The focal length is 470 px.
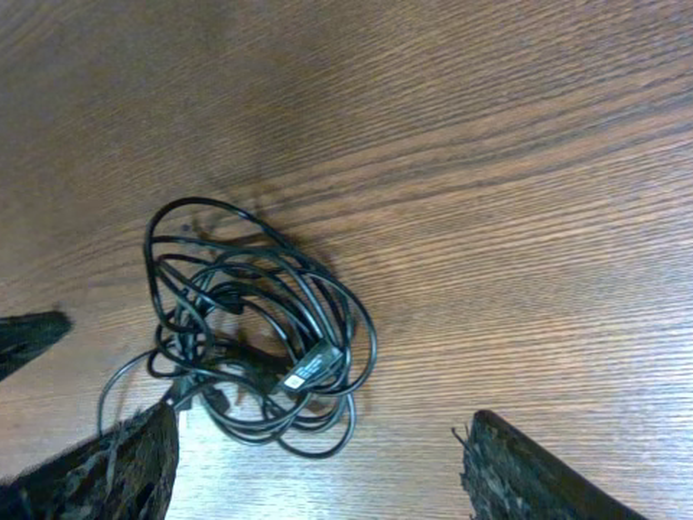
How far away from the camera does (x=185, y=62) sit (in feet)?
0.82

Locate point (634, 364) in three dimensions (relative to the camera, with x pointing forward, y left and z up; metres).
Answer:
(0.197, -0.118, -0.043)

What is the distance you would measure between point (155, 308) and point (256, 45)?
0.16 meters

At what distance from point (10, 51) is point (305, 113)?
0.23 m

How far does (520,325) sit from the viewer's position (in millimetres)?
211

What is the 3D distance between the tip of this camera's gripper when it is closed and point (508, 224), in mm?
141

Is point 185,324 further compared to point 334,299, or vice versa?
point 185,324

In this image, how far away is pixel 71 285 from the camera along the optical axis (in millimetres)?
321

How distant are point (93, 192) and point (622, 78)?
293 mm

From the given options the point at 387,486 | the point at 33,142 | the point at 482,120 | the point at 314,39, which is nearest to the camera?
the point at 482,120

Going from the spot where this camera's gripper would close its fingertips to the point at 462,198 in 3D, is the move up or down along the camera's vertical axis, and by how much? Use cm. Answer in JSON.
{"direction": "up", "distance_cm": 6.2}

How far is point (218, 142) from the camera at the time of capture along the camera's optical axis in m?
0.25

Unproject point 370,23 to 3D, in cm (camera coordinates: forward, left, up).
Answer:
(20.9, -1.1, 10.6)

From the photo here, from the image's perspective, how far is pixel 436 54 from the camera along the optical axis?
202 mm

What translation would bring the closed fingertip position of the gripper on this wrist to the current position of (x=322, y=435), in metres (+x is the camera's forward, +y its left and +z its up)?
(0.168, 0.009, -0.064)

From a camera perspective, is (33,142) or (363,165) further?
(33,142)

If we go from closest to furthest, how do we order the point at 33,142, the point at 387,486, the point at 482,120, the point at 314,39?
1. the point at 482,120
2. the point at 314,39
3. the point at 387,486
4. the point at 33,142

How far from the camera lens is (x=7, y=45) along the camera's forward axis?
30.0 cm

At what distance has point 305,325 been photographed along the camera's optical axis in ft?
0.80

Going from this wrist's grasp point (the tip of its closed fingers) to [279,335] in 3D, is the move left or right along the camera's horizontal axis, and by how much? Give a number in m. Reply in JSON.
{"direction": "left", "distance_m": 0.033}

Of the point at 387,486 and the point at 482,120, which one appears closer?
the point at 482,120

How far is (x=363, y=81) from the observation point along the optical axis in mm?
216

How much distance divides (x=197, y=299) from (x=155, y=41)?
0.15m

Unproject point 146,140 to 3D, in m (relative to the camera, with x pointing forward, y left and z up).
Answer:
(0.270, 0.118, 0.070)

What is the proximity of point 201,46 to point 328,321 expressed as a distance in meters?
0.16

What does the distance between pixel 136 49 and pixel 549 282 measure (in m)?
0.25

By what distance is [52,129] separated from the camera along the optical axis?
0.30m
